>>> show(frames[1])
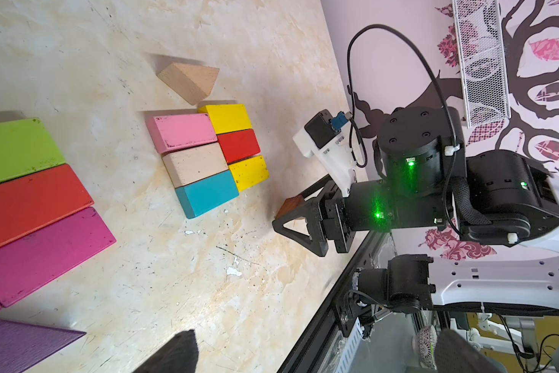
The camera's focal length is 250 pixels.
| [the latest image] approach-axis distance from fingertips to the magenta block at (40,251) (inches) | 2.4 |
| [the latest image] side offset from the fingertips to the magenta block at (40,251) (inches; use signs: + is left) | 6.4 |
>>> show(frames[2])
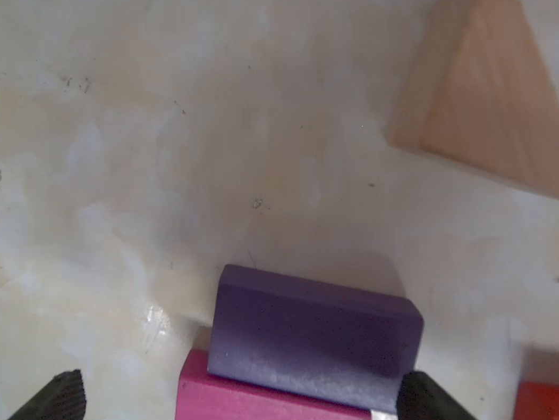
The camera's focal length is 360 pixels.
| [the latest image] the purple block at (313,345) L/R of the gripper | right |
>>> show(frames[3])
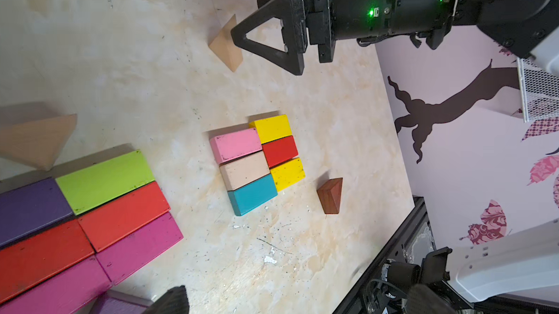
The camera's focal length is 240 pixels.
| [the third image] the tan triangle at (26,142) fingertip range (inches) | 7.8 |
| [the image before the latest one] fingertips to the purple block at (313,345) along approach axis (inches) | 0.5 |
